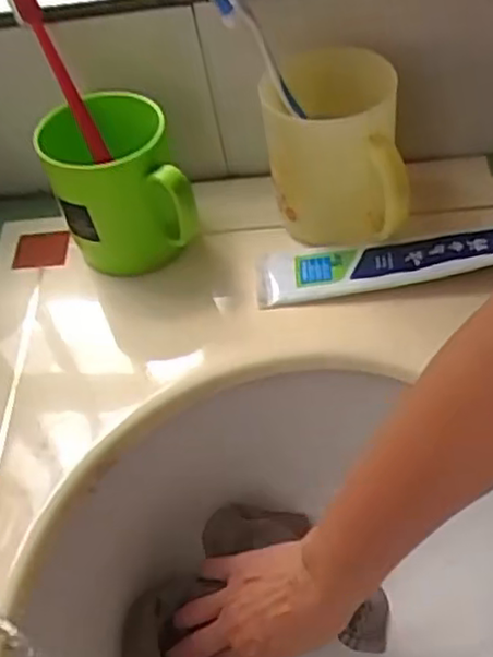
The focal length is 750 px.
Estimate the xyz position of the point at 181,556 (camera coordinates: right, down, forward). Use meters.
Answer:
(-0.052, 0.180, 0.575)

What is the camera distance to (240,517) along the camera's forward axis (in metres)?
0.511

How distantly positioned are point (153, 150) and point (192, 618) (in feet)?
1.006

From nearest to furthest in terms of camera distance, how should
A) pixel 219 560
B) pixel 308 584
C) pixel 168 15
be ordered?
pixel 308 584, pixel 219 560, pixel 168 15

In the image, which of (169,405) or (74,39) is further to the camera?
(74,39)

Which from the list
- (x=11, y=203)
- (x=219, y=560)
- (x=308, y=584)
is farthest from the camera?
(x=11, y=203)

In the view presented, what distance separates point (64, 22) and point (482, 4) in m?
0.280

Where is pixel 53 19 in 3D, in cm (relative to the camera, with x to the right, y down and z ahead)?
(-12.6, -20.0, 56.0)

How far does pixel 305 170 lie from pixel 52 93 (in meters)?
0.203

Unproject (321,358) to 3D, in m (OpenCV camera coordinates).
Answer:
(0.048, 0.020, 0.485)

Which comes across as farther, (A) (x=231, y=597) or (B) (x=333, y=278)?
(B) (x=333, y=278)

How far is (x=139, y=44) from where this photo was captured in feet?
1.828

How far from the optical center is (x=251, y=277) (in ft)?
1.766

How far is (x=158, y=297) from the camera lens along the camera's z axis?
0.542 m

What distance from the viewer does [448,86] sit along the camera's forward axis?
1.951ft

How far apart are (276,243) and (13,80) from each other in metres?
0.215

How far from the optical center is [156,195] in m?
0.516

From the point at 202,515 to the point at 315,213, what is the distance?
0.239 m

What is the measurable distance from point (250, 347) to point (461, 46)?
0.885 feet

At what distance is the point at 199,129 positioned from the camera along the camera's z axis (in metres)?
0.591

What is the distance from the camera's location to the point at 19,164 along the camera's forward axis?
2.078 feet

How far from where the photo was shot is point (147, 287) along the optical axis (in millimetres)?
545
